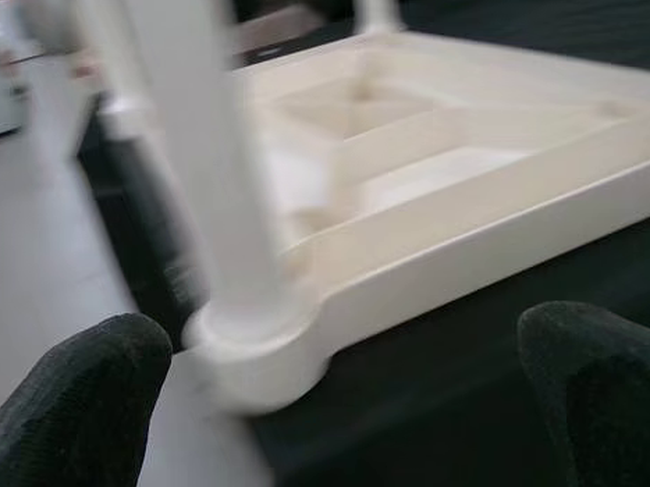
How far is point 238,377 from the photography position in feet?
0.74

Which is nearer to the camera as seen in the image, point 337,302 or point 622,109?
point 337,302

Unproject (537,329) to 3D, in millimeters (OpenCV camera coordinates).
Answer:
(36, 14, 95)

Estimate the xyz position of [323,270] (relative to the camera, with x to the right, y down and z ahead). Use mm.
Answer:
(0, 13, 274)

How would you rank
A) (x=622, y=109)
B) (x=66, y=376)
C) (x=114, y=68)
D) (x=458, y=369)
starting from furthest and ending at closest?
(x=114, y=68) → (x=622, y=109) → (x=458, y=369) → (x=66, y=376)

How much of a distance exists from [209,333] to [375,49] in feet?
1.85

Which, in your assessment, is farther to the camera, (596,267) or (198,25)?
(596,267)

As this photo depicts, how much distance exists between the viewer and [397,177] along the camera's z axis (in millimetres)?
417

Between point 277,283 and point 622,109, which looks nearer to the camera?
point 277,283

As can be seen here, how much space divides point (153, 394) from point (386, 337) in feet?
0.61

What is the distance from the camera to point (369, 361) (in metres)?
0.26

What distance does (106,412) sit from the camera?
0.246 feet

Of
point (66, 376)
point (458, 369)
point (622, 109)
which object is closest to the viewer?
point (66, 376)

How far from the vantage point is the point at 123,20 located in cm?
16.8

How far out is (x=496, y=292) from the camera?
282mm

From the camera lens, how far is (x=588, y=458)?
0.263 ft

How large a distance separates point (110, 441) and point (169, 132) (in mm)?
128

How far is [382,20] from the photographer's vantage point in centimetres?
73.7

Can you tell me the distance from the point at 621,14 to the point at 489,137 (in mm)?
505

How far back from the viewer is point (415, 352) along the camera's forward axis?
0.26 meters

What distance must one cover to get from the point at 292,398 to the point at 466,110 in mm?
307

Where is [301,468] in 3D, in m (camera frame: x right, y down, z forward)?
(-0.009, 0.089, 0.220)

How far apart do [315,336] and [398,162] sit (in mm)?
229
